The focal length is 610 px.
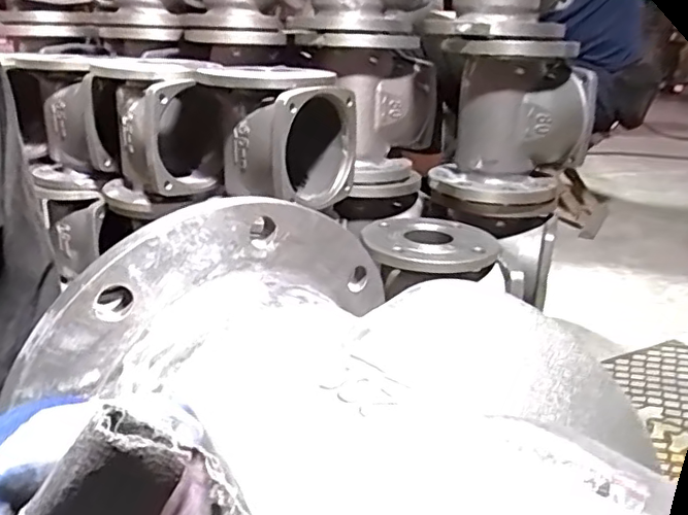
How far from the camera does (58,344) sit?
364 millimetres

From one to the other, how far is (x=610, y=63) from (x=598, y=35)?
0.293 feet

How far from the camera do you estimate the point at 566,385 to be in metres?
0.319

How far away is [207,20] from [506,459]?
0.884m

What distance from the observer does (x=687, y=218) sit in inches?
57.19

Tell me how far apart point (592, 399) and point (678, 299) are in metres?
0.912

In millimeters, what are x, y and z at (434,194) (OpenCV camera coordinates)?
(135, -94, 908)

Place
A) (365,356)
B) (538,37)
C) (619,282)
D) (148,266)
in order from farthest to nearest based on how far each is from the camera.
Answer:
1. (619,282)
2. (538,37)
3. (148,266)
4. (365,356)

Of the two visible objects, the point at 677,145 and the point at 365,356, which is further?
the point at 677,145

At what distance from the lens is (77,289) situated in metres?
0.366

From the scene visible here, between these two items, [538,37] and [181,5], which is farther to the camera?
[181,5]

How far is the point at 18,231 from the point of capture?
0.390 meters

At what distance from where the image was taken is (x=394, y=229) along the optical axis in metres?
0.824

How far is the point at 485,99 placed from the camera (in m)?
0.863

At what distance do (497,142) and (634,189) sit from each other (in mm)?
1054

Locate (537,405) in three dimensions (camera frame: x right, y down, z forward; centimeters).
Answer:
(9.8, 7.5, 30.9)

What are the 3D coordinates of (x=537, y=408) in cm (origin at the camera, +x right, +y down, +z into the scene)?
(9.7, 7.6, 30.8)

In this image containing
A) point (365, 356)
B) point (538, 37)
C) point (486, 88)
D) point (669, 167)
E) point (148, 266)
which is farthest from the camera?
point (669, 167)

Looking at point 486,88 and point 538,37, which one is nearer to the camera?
point 538,37

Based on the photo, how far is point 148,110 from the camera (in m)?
0.802

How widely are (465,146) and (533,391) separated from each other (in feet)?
2.296

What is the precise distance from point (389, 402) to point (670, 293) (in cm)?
98.4

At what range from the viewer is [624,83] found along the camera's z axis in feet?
3.960
